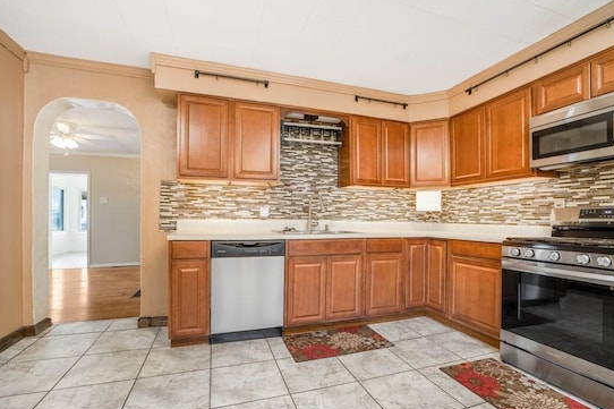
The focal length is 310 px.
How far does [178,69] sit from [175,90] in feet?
0.61

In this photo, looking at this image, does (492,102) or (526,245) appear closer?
(526,245)

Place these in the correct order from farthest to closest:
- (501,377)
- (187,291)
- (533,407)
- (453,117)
(453,117)
(187,291)
(501,377)
(533,407)

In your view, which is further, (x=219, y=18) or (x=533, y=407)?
(x=219, y=18)

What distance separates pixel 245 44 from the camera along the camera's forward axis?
2.64 m

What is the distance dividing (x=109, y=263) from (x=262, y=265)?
17.6 feet

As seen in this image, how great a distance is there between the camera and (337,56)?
9.15ft

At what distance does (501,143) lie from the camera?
2858mm

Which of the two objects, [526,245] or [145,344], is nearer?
[526,245]

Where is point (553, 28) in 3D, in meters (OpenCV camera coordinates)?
(1.86, -1.32, 2.33)

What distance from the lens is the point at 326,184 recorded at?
3.65 metres

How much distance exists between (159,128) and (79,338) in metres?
2.04

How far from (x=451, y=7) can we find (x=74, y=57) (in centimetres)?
321

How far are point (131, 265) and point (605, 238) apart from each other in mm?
7397

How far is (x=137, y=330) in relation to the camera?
3009mm

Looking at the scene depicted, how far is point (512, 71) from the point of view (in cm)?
276

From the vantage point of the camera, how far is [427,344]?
262cm

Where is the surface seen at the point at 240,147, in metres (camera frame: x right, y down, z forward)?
(-0.63, -0.54, 3.07)

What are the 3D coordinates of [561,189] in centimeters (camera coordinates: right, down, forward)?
(214, -12, 257)

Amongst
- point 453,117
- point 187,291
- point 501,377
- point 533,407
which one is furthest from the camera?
point 453,117

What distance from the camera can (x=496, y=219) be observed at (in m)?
3.14

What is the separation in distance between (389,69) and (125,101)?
2574 millimetres

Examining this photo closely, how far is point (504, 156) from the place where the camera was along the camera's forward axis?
282 centimetres
